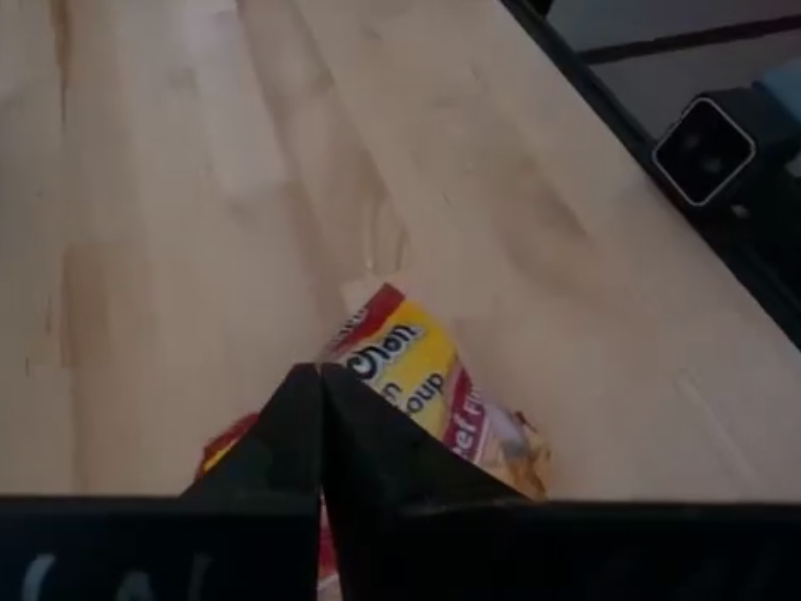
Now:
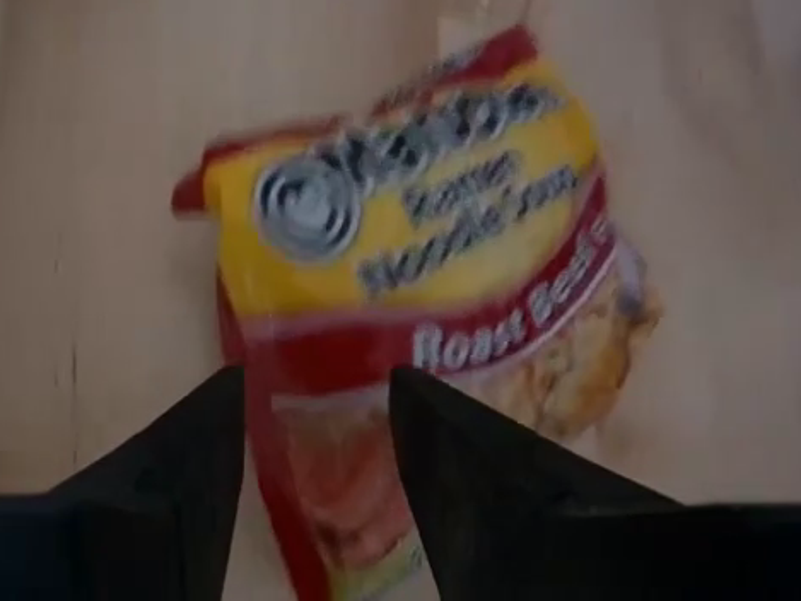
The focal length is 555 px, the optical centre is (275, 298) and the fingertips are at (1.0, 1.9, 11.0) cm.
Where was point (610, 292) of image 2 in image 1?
[496, 448]
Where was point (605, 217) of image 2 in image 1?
[473, 396]
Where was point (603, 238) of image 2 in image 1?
[477, 411]
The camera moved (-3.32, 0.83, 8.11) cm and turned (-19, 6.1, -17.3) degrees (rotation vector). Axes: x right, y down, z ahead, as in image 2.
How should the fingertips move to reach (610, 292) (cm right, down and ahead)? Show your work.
Match in image 1: (496, 448)
Lens distortion: small
With the camera's turn undone = (496, 448) rotated by (19, -6.1, 17.3) degrees = (399, 307)
Shift in x = 399 - 610 = -211 px
Pixels from centre = 399 - 275 = 124 px
Depth = (focal length · move right - pixels from centre · move ahead) / shift = (555 · (-3.32) - 124 · 8.11) / (-211) = (-1842.6 - 1005.64) / (-211) = -2848.24 / (-211) = 13.5 cm
Right of the camera = (x - centre x) · depth / focal length = (610 - 275) · 13.5 / 555 = 8.1 cm
Down from the camera = (y - centre y) · depth / focal length = (292 - 298) · 13.5 / 555 = -0.1 cm
Offset = (right, down, depth) - fingertips = (8.1, -0.1, 13.5) - (1.0, 1.9, 11.0) = (7.1, -2.0, 2.5) cm
Between the fingers? no
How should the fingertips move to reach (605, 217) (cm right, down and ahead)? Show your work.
Match in image 1: (473, 396)
Lens distortion: small
With the camera's turn undone = (473, 396) rotated by (19, -6.1, 17.3) degrees = (397, 256)
Shift in x = 397 - 605 = -208 px
Pixels from centre = 397 - 275 = 122 px
Depth = (focal length · move right - pixels from centre · move ahead) / shift = (555 · (-3.32) - 122 · 8.11) / (-208) = (-1842.6 - 989.42) / (-208) = -2832.02 / (-208) = 13.6 cm
Right of the camera = (x - centre x) · depth / focal length = (605 - 275) · 13.6 / 555 = 8.1 cm
Down from the camera = (y - centre y) · depth / focal length = (217 - 298) · 13.6 / 555 = -2.0 cm
Offset = (right, down, depth) - fingertips = (8.1, -2.0, 13.6) - (1.0, 1.9, 11.0) = (7.1, -3.9, 2.6) cm
Between the fingers? no
